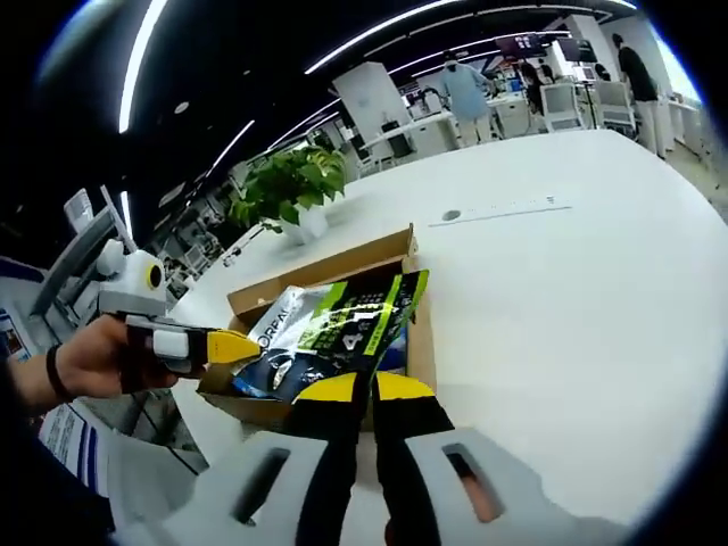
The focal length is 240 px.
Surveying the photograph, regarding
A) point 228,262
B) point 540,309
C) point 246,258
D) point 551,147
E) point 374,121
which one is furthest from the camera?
point 374,121

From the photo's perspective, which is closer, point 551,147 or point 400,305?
point 400,305

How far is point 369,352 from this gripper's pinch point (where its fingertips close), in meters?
0.013

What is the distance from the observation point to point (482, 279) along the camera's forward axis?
0.960ft

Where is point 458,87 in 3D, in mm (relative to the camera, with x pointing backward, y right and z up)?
(-1767, 950, 1844)

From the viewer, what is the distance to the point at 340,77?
13.845 ft

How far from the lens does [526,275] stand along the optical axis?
0.257 meters

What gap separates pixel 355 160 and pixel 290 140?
202.9 centimetres

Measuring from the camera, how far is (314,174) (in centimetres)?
60.1

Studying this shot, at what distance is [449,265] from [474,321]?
0.117 metres

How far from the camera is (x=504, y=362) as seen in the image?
19.4 centimetres

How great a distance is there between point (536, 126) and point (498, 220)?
2492mm

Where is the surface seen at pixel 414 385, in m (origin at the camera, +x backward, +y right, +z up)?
(-0.095, 0.022, -0.051)

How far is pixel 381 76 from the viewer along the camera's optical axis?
13.291ft

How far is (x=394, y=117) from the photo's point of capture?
14.832 ft

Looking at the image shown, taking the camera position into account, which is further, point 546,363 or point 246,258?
point 246,258

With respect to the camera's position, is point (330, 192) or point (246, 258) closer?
point (330, 192)

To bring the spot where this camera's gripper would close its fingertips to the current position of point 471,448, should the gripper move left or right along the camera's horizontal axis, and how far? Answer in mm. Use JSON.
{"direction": "right", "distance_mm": 18}

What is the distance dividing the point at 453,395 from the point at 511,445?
0.080 m

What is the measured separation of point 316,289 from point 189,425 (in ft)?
1.400

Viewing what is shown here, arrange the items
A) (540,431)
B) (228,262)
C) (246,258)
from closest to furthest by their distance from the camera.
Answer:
(540,431) < (246,258) < (228,262)

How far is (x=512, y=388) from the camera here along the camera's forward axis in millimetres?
169

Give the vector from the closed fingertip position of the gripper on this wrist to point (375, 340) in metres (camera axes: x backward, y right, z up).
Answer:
(-0.008, -0.005, 0.014)

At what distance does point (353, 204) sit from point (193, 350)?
2.482ft

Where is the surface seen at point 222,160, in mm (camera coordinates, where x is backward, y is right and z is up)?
(-4827, -3593, 2733)

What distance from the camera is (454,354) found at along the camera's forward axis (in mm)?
232

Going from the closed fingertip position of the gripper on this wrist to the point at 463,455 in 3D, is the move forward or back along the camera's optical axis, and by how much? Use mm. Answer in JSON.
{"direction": "back", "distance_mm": 81}
